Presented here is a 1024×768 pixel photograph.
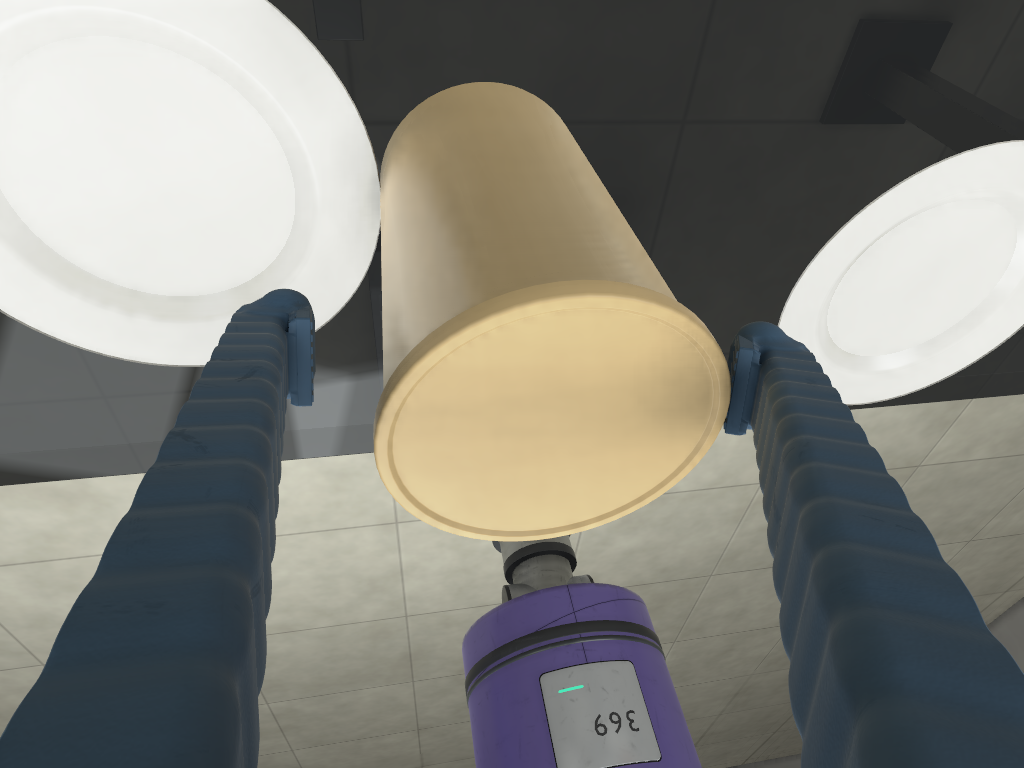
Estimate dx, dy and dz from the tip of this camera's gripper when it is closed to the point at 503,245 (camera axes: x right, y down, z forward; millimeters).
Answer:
(-8, -38, -64)

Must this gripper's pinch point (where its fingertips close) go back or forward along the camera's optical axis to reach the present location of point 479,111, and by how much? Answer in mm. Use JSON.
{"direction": "forward", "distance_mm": 30}

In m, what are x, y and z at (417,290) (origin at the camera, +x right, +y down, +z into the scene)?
(-0.037, -0.037, 0.250)

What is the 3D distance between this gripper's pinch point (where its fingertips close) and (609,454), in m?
0.07

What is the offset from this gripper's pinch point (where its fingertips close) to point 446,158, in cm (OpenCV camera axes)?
(-3.6, -9.4, 0.2)

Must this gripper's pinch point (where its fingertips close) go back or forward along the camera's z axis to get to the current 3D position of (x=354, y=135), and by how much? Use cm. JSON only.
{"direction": "forward", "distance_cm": 5.5}

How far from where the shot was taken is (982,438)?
7.118 feet

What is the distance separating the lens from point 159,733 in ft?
0.21

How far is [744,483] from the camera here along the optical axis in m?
2.10

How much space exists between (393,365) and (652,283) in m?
0.10

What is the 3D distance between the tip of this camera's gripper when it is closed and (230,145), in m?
0.21

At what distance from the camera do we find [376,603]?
7.313ft

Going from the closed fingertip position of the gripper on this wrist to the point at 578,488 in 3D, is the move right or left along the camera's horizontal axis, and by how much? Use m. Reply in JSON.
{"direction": "right", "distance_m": 0.025}

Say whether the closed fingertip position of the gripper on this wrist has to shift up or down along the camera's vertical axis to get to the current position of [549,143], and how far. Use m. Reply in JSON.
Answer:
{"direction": "up", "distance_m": 0.104}

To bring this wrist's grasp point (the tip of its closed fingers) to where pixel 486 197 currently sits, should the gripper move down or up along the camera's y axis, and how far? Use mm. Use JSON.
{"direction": "up", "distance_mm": 64}

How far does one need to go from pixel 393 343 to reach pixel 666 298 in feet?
0.35

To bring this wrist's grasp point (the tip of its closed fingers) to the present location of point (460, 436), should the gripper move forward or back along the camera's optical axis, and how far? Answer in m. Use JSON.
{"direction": "back", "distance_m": 0.057}

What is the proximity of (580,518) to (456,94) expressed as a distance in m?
0.24

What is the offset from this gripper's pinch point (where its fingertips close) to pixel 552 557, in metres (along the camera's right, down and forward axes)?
(0.060, 0.292, 0.718)

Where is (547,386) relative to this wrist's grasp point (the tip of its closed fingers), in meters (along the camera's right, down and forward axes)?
(0.009, 0.015, -0.067)
